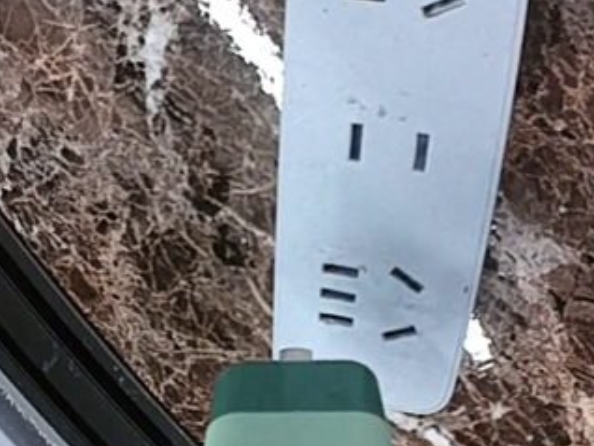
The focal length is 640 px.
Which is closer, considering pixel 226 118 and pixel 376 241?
pixel 376 241

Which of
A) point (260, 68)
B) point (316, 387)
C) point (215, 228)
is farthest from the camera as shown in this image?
point (215, 228)

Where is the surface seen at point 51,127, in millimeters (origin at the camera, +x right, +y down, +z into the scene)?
(-71, -28, 175)

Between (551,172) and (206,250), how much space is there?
94mm

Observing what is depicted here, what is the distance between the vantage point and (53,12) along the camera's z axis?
6.26 inches

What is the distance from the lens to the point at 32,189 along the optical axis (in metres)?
0.186

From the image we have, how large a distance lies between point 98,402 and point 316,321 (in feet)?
0.377

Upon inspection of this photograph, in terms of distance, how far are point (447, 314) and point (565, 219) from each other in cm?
4.0

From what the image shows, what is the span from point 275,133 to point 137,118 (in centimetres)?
3.9

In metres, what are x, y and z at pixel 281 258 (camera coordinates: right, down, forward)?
(-0.003, 0.008, 0.138)

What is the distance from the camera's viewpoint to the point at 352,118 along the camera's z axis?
120mm

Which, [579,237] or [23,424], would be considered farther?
[23,424]

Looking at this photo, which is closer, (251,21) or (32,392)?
(251,21)

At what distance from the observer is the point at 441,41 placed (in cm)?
10.9

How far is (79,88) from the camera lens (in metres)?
0.167

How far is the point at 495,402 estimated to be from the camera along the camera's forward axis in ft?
0.561

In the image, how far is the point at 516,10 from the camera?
0.103 m

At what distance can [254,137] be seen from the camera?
0.158 m

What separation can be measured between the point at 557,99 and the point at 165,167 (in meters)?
0.101

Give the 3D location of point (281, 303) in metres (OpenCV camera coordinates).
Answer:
(-0.004, 0.018, 0.143)

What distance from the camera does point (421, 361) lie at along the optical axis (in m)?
0.139

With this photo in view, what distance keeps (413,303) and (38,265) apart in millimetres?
128

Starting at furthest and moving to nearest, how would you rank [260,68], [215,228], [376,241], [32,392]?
[32,392], [215,228], [260,68], [376,241]
